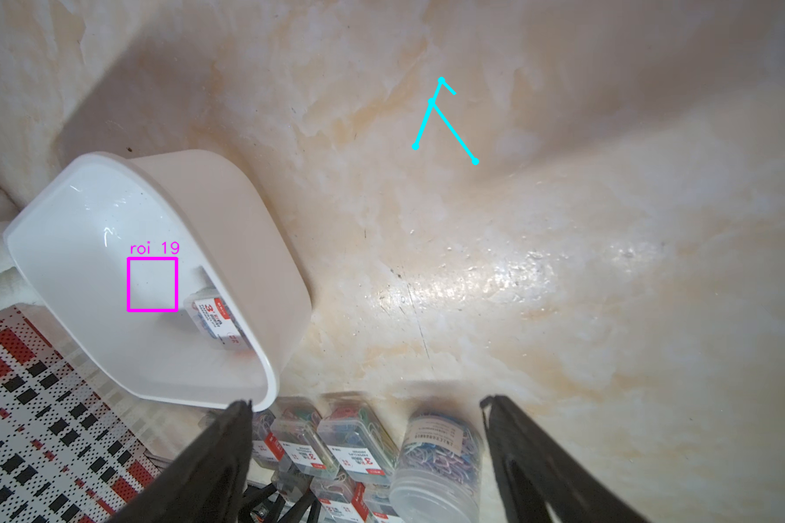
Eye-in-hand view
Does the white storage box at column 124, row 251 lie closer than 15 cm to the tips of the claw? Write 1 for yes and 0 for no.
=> 0
